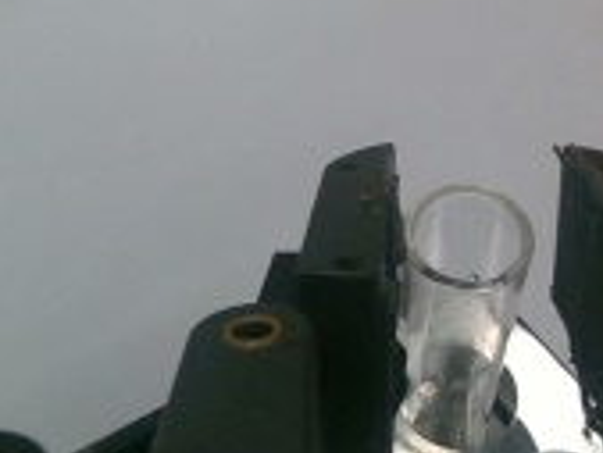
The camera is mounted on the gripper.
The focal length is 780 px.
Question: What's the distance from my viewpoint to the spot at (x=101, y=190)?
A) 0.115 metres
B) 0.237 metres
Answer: B

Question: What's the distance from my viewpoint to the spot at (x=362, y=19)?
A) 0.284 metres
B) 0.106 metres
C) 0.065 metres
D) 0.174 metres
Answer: A

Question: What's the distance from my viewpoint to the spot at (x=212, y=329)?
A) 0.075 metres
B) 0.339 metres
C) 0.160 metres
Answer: A

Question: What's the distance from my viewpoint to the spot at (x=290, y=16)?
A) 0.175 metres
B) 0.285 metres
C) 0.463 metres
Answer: B

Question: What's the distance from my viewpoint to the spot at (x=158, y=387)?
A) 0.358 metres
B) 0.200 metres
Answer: B

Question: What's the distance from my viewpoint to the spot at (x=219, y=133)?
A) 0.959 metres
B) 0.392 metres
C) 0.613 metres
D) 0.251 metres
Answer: D

